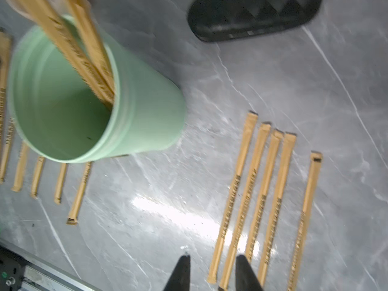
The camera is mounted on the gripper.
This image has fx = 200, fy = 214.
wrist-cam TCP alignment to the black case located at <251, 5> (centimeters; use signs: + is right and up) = 5.1, 12.4
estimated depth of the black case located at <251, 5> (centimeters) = 24.1
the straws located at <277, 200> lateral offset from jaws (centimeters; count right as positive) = 9.6
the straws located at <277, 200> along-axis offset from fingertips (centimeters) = 16.1
